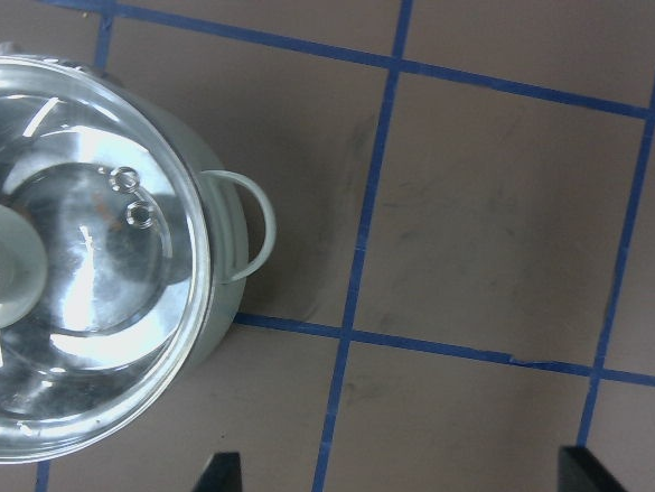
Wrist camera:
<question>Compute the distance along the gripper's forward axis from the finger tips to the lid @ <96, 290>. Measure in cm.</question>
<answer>24.7 centimeters</answer>
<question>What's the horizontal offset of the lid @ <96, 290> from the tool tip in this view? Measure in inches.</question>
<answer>left: 8.5 inches</answer>
